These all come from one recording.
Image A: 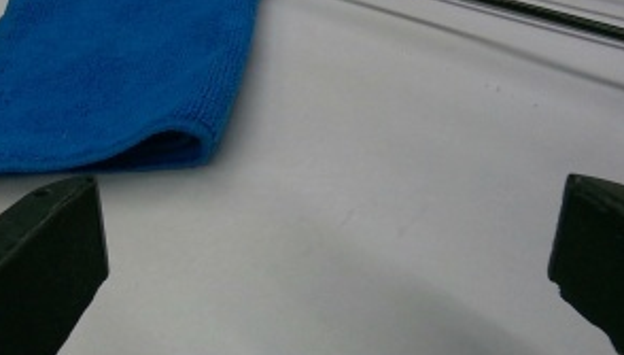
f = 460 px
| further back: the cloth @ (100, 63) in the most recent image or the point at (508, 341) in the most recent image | The cloth @ (100, 63) in the most recent image |
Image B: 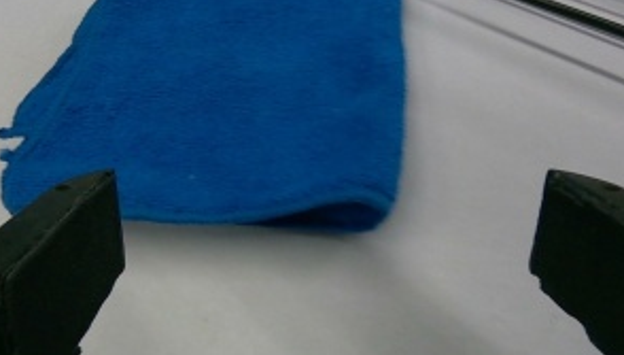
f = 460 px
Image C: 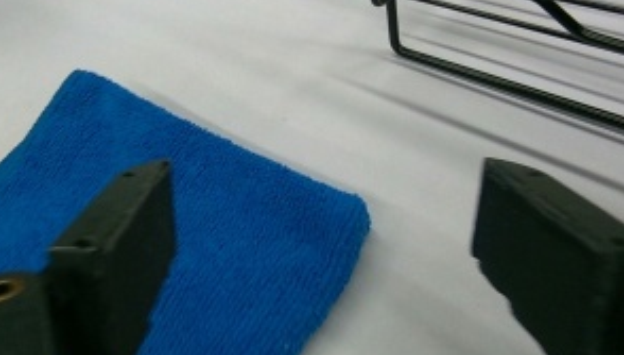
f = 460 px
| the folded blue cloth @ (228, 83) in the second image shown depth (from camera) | 19.5 centimetres |
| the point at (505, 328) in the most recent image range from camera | 13.8 centimetres |
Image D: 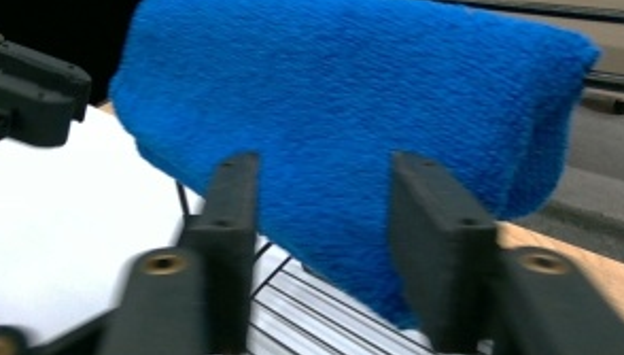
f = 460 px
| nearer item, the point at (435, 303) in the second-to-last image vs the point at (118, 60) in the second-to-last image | The point at (435, 303) in the second-to-last image |
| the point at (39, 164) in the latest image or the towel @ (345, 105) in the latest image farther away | The point at (39, 164) in the latest image |
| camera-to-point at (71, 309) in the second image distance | 7.3 centimetres |
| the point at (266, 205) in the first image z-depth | 17.1 centimetres |
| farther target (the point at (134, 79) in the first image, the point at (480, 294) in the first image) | The point at (134, 79) in the first image |
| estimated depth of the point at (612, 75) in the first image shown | 18.2 centimetres |
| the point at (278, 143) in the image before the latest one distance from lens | 19.4 centimetres |
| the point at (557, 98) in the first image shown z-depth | 18.0 centimetres |
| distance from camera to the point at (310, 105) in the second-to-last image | 20.3 centimetres |
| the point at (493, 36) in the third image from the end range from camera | 21.2 centimetres |
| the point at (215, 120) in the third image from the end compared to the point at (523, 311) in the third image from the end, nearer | The point at (523, 311) in the third image from the end |
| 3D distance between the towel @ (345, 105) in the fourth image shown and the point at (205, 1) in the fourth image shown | 6.8 centimetres |
